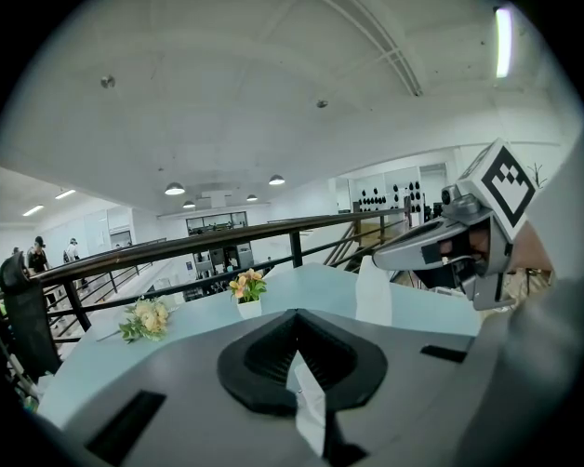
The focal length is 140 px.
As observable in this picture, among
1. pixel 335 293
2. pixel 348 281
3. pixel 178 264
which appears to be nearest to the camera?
pixel 335 293

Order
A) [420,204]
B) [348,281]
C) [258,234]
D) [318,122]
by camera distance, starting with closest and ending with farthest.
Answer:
[348,281] < [258,234] < [318,122] < [420,204]

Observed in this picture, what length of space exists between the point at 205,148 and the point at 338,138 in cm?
368.3

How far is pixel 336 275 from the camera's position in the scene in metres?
0.625

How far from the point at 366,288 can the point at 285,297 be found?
15.85 inches

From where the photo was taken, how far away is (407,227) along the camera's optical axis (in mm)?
1552

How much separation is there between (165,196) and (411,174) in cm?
927.4

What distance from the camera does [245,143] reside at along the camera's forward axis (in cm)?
353.5

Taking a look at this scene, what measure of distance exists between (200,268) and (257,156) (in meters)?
5.902

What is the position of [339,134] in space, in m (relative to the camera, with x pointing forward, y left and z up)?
(3.249, -1.281, 2.696)

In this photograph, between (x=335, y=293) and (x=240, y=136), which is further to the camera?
(x=240, y=136)

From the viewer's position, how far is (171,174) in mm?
3597

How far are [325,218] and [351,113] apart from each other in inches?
137.46

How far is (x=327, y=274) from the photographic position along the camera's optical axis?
25.48 inches

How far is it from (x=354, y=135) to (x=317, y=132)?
41.77 inches

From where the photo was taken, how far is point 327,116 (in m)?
2.944

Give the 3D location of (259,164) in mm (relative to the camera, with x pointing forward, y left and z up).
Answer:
(4819, 1180, 2557)

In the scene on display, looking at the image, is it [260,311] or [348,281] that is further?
[348,281]

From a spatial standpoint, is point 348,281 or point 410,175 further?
point 410,175

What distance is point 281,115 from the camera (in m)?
2.761

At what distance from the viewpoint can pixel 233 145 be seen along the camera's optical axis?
11.402 ft

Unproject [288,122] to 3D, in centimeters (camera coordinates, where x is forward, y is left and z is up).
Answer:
(303.0, 9.1, 281.7)

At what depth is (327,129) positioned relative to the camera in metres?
3.310
